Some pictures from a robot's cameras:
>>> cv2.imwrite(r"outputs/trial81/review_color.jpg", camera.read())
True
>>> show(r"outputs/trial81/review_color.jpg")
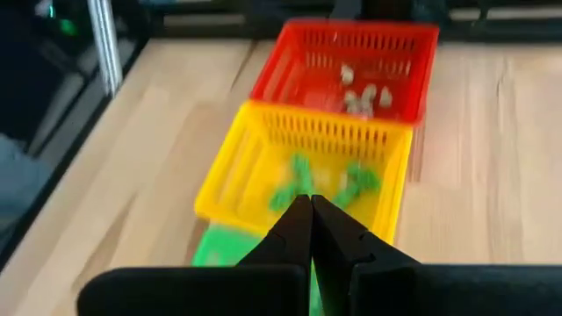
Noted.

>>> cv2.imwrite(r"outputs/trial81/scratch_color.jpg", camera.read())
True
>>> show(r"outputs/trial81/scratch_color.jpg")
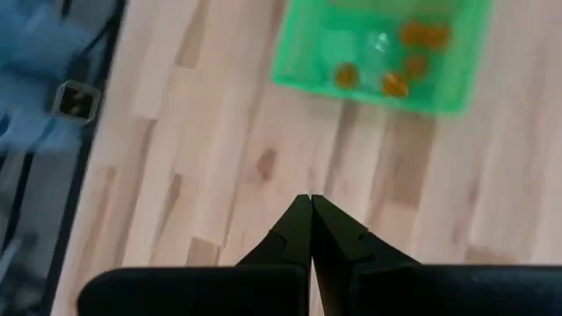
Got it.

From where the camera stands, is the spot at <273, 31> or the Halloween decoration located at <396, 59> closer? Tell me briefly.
the Halloween decoration located at <396, 59>
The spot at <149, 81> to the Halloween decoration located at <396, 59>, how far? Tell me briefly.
My estimate is 29.7 cm.
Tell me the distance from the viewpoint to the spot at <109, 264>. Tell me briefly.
The depth is 35.8 cm.
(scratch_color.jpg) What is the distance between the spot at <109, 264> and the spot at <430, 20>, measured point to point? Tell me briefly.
Looks like 45.4 cm.
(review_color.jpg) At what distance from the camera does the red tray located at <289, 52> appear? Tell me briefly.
The camera is 31.1 cm from the red tray located at <289, 52>.
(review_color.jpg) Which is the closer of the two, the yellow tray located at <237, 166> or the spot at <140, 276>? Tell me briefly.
The closer one is the spot at <140, 276>.
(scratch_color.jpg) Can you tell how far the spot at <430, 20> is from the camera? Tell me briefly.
About 25.5 cm from the camera.
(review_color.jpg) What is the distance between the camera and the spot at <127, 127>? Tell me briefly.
Close to 37.4 cm.
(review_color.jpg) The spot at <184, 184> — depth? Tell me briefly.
Around 31.2 cm.
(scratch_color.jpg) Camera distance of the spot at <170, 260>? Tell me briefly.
Its depth is about 33.2 cm.
